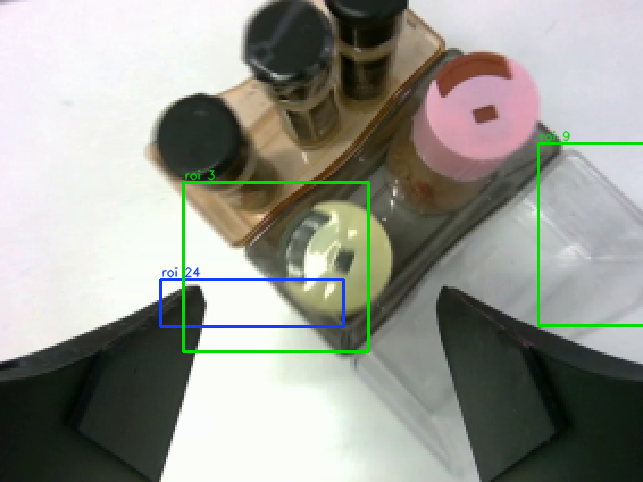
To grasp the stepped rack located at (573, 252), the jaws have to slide right.
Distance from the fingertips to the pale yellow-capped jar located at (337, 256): 2.0 cm.
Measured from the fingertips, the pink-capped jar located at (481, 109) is 10.0 cm away.
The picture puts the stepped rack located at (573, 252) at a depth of 25.7 cm.
